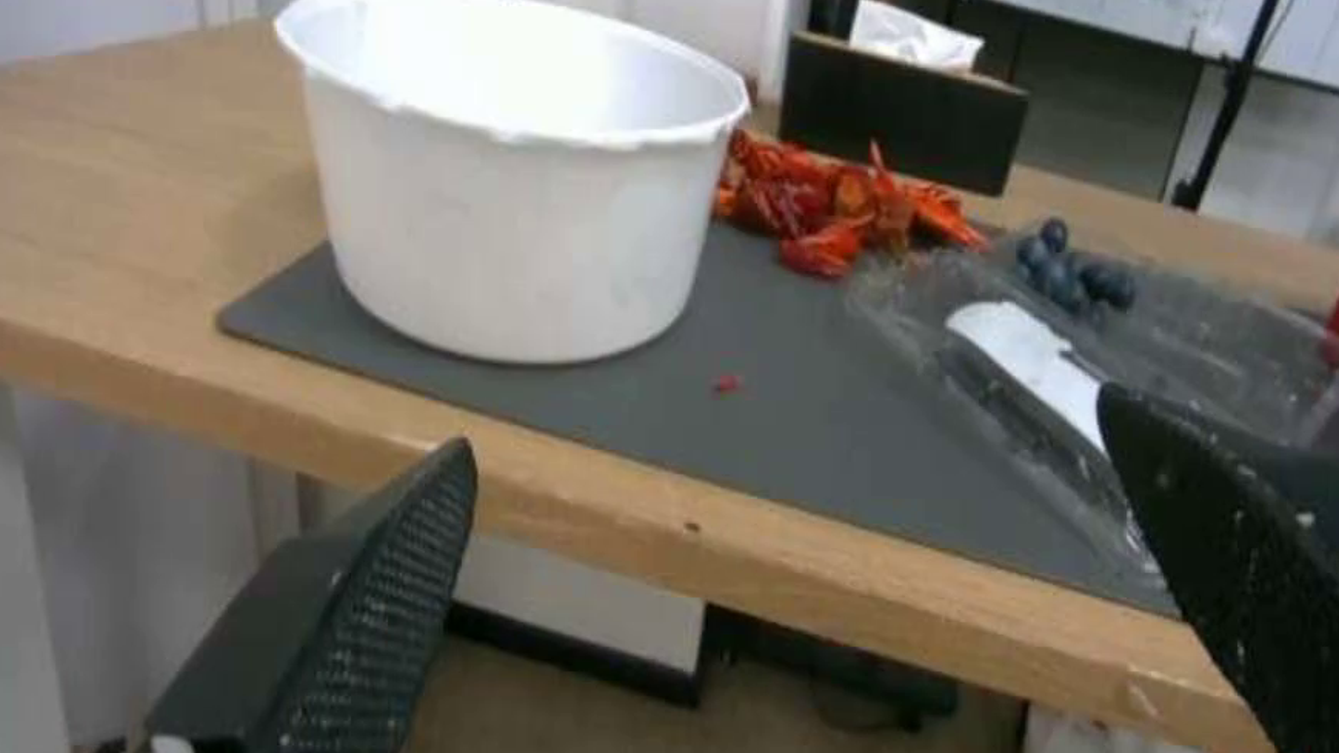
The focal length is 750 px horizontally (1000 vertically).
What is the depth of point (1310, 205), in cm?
255.5
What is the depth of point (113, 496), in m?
0.924
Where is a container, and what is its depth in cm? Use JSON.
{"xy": [517, 150], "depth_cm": 30.2}
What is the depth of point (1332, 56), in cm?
227.7
